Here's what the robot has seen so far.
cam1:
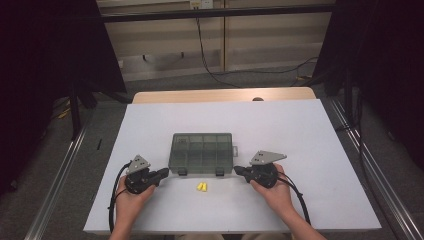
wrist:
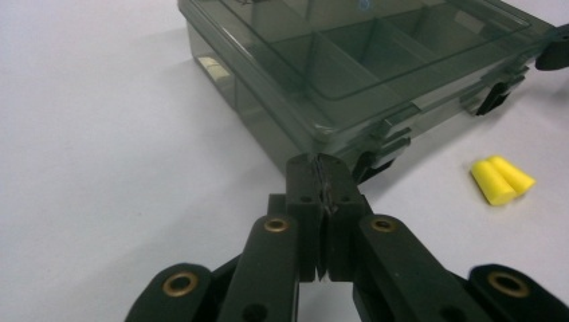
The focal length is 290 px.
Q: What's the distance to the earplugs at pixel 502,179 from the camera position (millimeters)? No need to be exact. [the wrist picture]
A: 149
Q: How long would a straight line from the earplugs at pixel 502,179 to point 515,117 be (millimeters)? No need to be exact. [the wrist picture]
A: 83
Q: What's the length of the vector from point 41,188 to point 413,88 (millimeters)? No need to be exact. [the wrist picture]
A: 167
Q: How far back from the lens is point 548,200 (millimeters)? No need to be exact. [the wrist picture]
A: 158
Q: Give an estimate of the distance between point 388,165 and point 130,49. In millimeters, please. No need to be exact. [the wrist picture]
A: 177
